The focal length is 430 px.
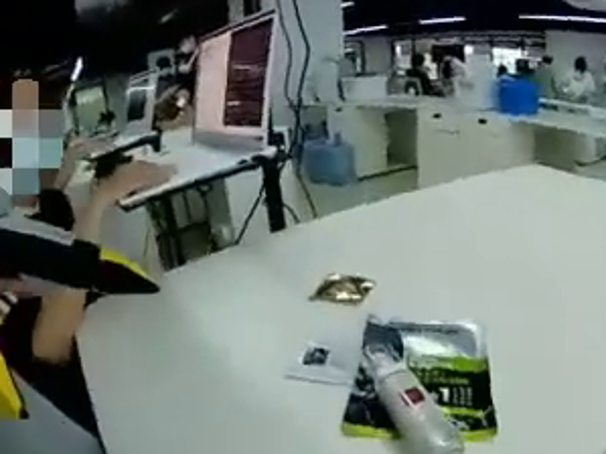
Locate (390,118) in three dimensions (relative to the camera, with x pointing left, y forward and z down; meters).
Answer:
(-0.782, 3.927, -1.053)

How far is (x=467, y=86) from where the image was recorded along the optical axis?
9.080 feet

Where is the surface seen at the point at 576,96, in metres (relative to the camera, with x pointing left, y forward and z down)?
(-3.109, 4.203, -1.765)

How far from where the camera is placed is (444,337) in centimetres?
37.2

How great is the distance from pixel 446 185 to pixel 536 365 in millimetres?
625

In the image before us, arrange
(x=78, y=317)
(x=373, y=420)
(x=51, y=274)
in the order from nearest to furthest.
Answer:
1. (x=51, y=274)
2. (x=373, y=420)
3. (x=78, y=317)

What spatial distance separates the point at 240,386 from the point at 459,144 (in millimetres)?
2716

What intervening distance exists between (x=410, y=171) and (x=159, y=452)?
3941 millimetres

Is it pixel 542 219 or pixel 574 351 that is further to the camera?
pixel 542 219

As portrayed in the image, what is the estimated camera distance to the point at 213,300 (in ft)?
1.680

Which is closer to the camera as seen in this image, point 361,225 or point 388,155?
point 361,225

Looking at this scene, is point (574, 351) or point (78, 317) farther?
point (78, 317)

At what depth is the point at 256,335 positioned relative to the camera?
426mm

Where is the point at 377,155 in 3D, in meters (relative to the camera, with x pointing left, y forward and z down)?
(-0.672, 3.908, -0.682)

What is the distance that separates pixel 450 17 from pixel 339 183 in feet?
11.908

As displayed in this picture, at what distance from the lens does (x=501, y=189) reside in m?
0.846

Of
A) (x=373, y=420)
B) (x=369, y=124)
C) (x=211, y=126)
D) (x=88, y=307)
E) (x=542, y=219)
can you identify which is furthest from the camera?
(x=369, y=124)

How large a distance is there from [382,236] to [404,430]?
1.338ft

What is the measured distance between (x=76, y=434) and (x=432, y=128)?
2972 mm

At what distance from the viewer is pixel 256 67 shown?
2.234 feet

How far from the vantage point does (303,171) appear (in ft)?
12.921

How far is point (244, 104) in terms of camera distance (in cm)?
72.1

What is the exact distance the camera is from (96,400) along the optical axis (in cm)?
35.7
